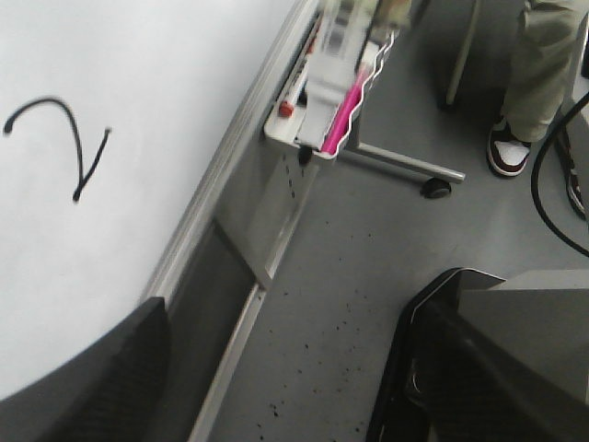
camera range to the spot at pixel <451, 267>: 110.7 cm.
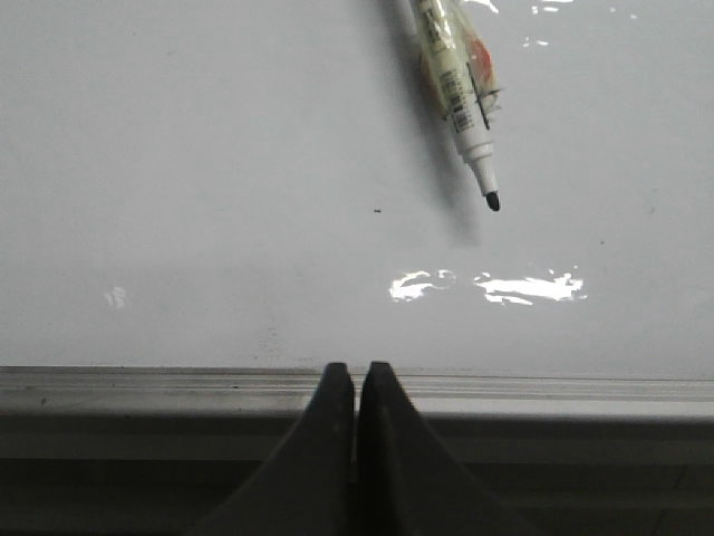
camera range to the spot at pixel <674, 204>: 23.9 cm.
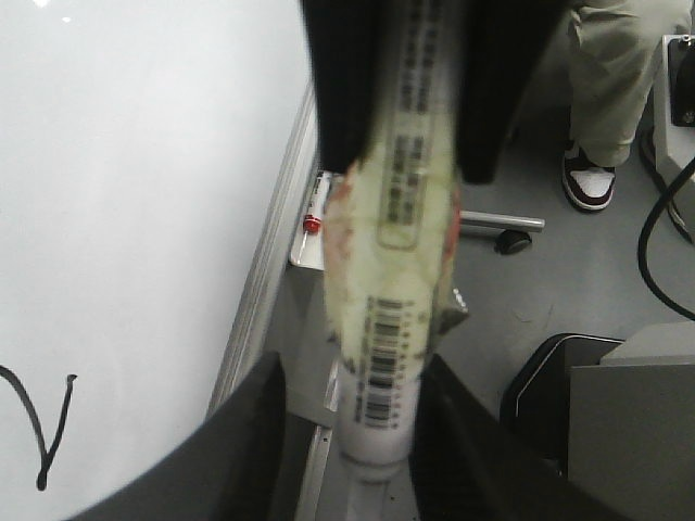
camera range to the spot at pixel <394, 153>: 7.7 cm.
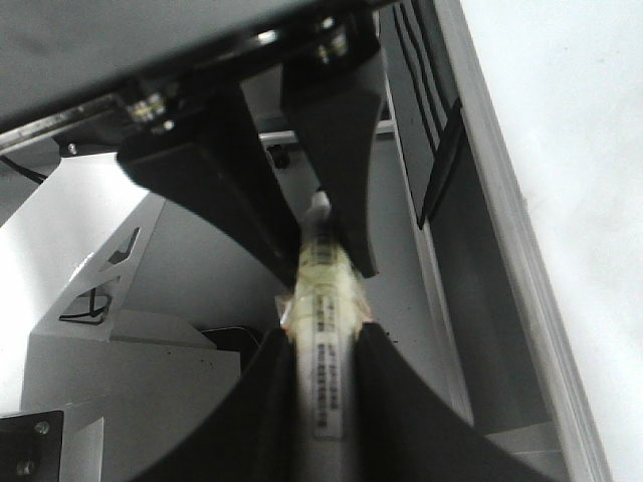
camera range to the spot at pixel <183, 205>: 11.8 cm.
